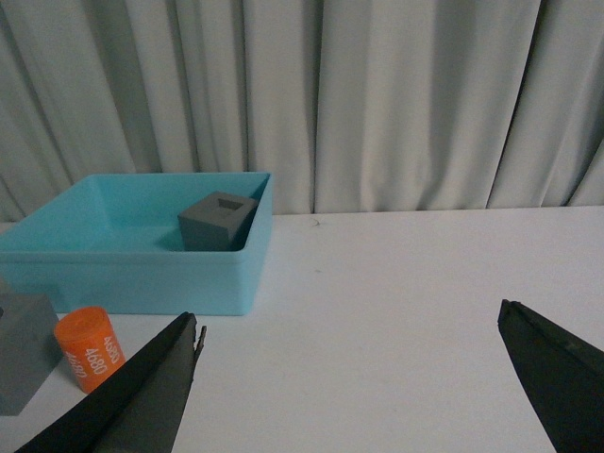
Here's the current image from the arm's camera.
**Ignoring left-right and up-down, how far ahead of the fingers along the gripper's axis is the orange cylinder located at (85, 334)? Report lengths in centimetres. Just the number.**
17.6

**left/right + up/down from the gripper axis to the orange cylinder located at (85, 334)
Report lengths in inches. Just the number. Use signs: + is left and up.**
[+8.3, -7.4]

